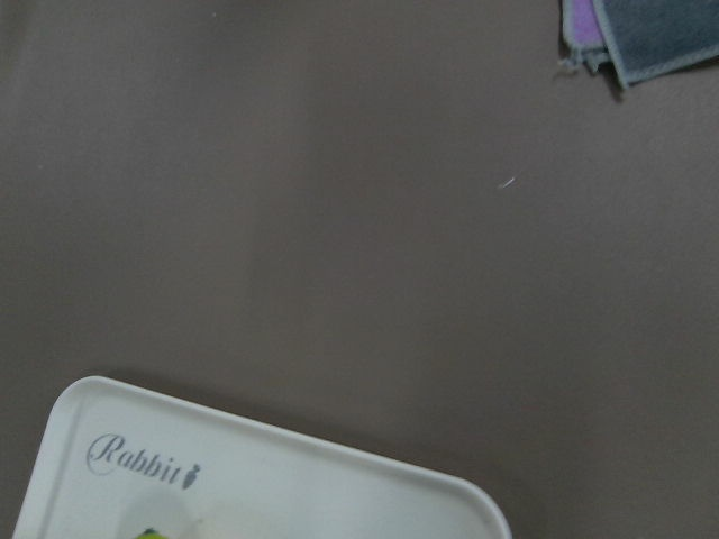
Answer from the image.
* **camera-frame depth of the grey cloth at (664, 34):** 290 mm
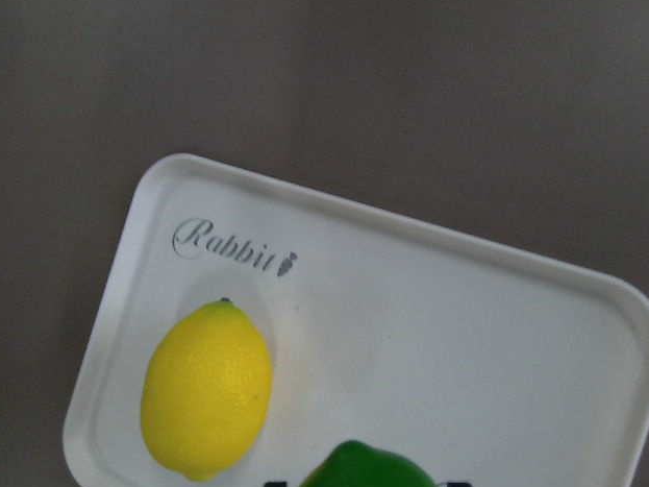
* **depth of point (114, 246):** 329 mm
